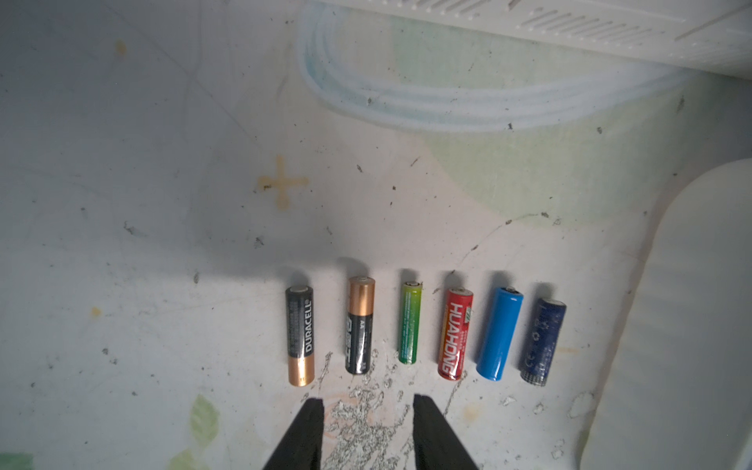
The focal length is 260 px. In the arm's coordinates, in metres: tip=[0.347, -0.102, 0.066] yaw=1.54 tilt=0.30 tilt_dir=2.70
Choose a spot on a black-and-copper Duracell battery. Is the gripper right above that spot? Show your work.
Black-and-copper Duracell battery: at (361, 284)
Going straight down, the gripper lands at: (359, 336)
Gap right in the picture ~ 0.001 m
Gap up in the picture ~ 0.025 m
Picture right, in the arm's axes = (cos(yaw), sin(yaw)) = (cos(1.54), sin(1.54)) = (0.031, 1.000)
Picture up, in the arm's axes = (-sin(yaw), cos(yaw)) = (-1.000, 0.031)
Move = gap right * picture right + gap up * picture up = 0.001 * (0.031, 1.000) + 0.025 * (-1.000, 0.031) = (-0.025, 0.002) m
Target = tip + move = (0.347, -0.102) + (-0.025, 0.002) = (0.322, -0.100) m
Distance to move = sqrt((-0.025)**2 + 0.002**2) = 0.025 m
Lined up (within 0.02 m)? 0.025 >= 0.02, so no
